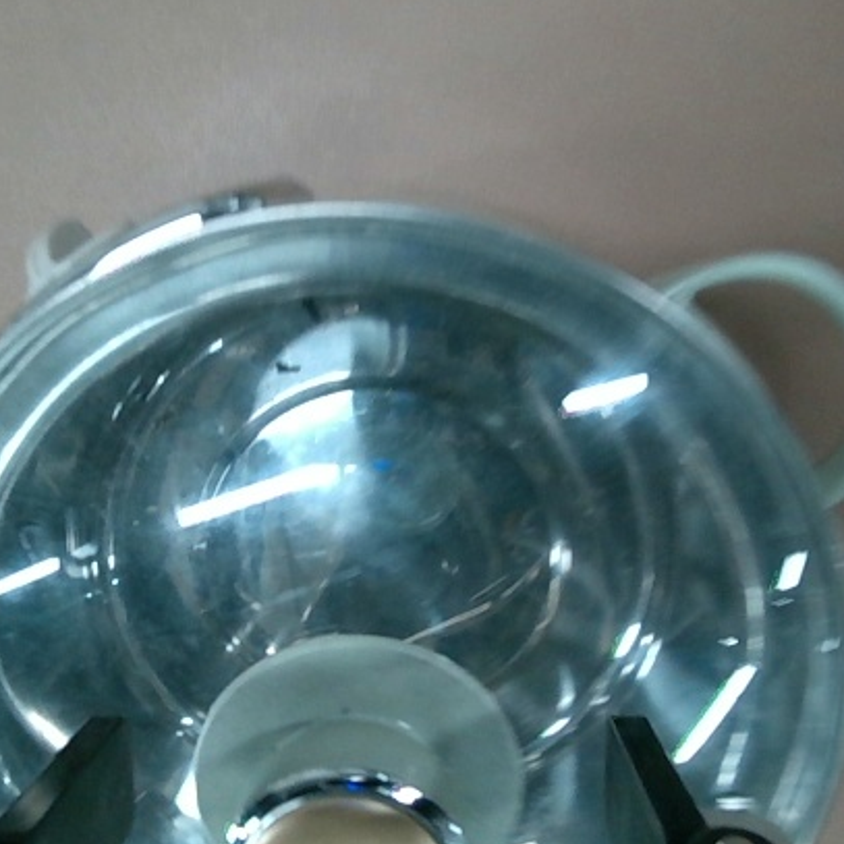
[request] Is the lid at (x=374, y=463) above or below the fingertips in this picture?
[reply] above
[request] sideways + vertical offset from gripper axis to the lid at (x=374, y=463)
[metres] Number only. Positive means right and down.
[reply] [-0.004, -0.045]
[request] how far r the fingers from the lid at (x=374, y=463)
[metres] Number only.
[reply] 0.095
